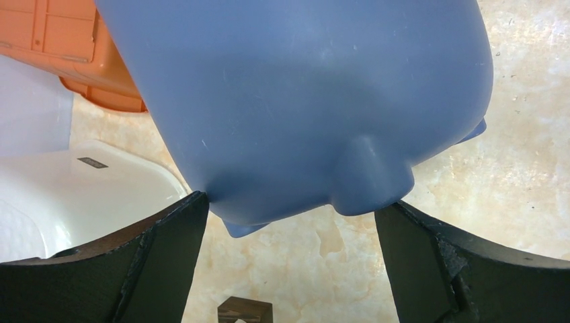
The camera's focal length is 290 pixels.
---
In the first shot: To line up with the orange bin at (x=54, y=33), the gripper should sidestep left.
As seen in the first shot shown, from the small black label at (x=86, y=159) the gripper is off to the right.
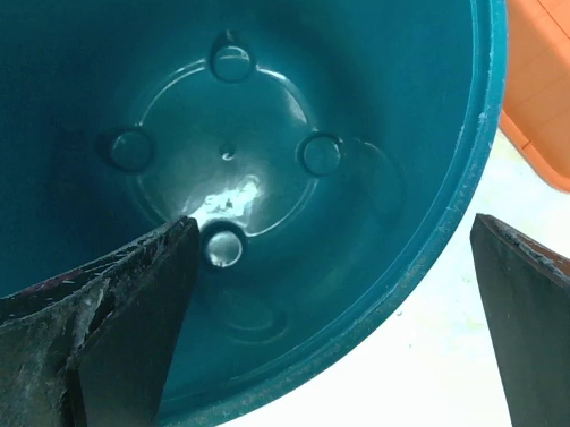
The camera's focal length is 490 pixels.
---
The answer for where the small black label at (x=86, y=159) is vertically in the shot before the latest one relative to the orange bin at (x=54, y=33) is down.
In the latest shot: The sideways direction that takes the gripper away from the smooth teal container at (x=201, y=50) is right.
